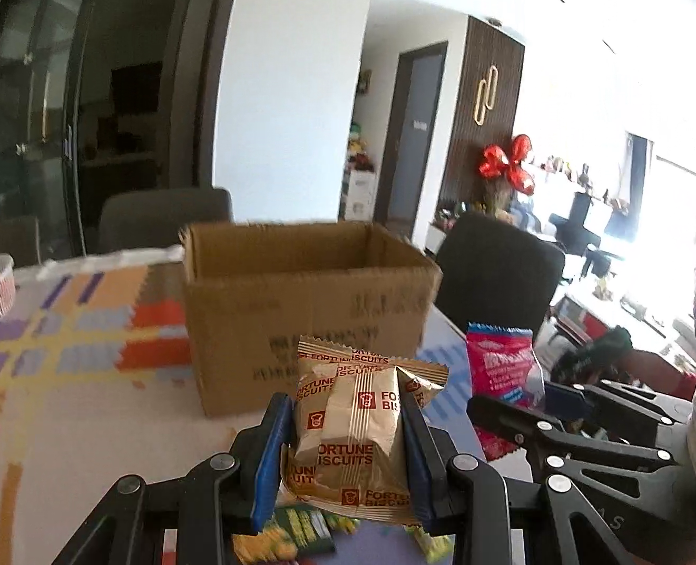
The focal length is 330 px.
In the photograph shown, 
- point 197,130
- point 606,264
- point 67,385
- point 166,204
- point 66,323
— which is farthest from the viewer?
point 606,264

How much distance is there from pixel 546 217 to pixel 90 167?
5.078 m

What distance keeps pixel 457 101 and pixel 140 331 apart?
2.676 m

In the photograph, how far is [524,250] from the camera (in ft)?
2.430

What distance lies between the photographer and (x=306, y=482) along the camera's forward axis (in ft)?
0.288

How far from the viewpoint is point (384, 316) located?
0.981 feet

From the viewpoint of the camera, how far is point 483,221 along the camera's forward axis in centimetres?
85.1

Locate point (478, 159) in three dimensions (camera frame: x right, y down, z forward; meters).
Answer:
(1.115, -1.091, 2.507)

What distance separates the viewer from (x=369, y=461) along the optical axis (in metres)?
0.087

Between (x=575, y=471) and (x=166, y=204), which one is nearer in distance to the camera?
(x=575, y=471)

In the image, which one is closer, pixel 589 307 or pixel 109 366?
pixel 109 366

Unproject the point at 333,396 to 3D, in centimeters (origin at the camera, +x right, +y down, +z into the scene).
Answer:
(-0.5, 3.9, 10.6)

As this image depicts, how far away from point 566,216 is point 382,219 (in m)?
2.275

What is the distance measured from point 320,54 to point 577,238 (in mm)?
3393

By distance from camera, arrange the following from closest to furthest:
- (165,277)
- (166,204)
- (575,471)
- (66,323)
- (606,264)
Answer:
(575,471) → (66,323) → (165,277) → (166,204) → (606,264)

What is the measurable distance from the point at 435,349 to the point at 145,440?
38.7 centimetres

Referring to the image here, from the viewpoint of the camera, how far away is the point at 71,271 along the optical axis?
1.667 feet

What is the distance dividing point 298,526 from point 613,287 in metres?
2.576

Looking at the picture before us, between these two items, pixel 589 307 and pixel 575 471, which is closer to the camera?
pixel 575 471

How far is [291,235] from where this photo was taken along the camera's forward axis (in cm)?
38.0

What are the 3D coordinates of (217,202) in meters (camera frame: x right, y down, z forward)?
(-0.336, -0.215, 0.779)

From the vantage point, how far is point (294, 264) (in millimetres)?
398

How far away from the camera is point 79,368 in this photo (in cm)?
29.2
